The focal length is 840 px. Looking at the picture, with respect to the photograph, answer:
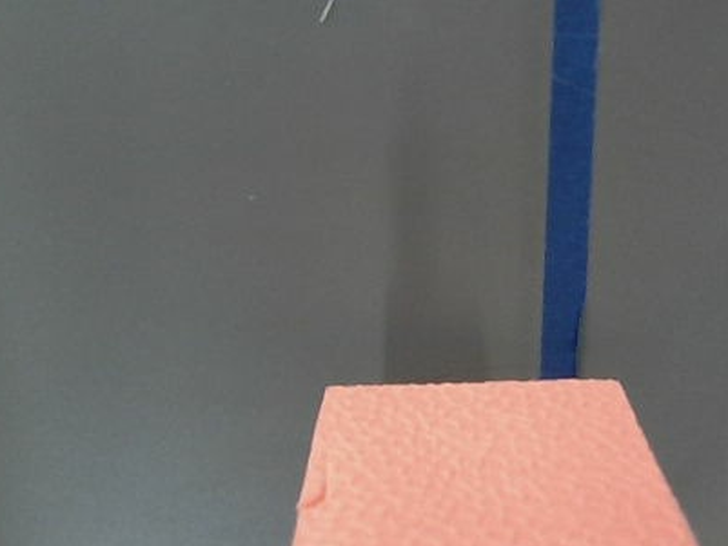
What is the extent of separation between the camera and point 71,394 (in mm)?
206

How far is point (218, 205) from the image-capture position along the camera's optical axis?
0.646ft

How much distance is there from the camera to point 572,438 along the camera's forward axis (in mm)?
137

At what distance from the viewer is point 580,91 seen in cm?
18.6

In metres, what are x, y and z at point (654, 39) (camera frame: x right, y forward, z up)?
(0.064, 0.183, 0.052)

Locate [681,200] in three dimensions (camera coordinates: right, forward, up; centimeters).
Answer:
(7.2, 18.7, 1.6)

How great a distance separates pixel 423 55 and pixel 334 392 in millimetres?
81

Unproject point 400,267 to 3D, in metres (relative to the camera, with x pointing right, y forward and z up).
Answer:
(0.008, 0.195, 0.001)

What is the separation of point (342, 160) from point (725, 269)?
0.091 m

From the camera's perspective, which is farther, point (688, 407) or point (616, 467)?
point (688, 407)

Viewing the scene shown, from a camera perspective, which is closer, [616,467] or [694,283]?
[616,467]

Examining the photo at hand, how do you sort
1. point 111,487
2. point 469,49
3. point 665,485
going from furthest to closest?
1. point 111,487
2. point 469,49
3. point 665,485

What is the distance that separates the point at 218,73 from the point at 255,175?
0.024 meters

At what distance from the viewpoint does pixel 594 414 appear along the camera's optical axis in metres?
0.142

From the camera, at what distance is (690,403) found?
193mm

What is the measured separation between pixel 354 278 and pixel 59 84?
8.0cm

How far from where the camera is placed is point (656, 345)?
0.192 m

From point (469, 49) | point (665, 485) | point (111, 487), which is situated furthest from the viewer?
point (111, 487)

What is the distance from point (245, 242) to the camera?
7.77 inches

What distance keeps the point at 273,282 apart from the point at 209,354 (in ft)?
0.077

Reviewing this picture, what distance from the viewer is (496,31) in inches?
7.33

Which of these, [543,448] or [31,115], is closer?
[543,448]

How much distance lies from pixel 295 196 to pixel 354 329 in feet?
0.110
